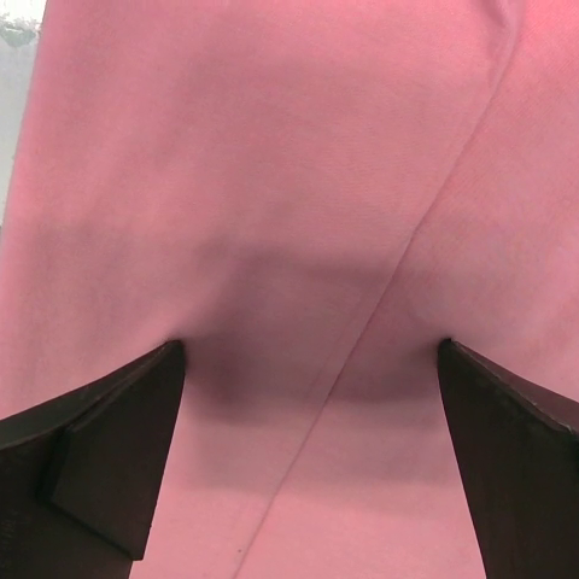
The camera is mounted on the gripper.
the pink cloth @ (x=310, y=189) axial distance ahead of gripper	1.0 in.
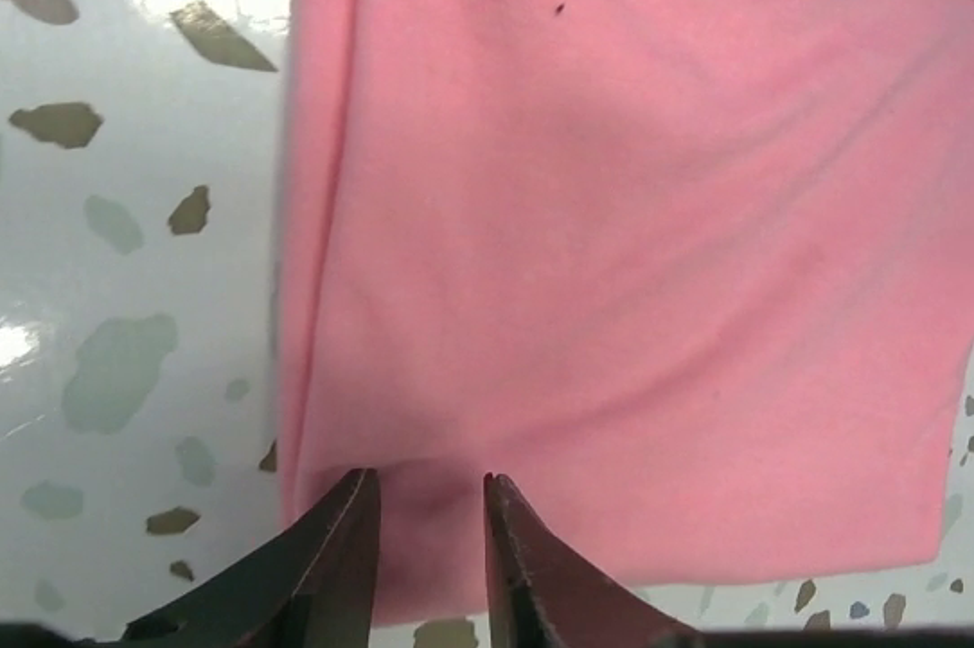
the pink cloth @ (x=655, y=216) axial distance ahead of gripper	2.1 in.
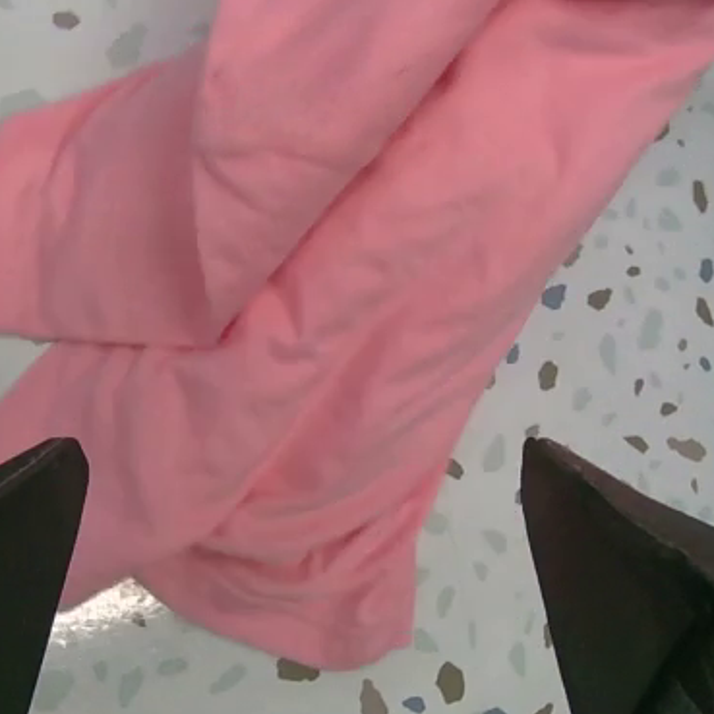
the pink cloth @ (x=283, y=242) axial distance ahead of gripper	4.9 in.
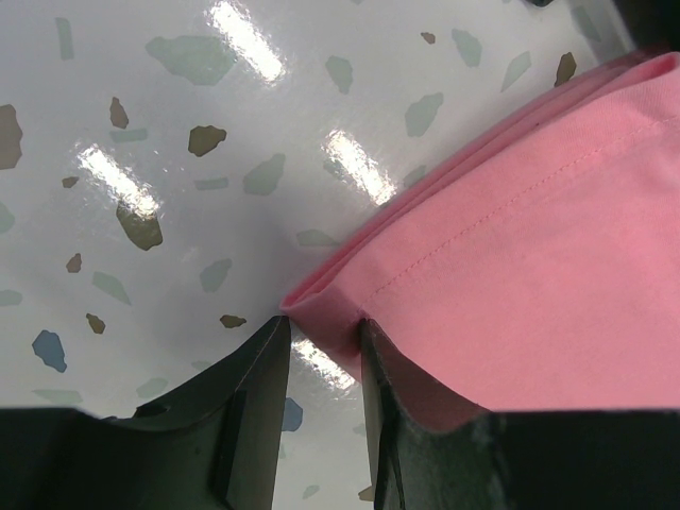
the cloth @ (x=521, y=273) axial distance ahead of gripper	0.9 in.
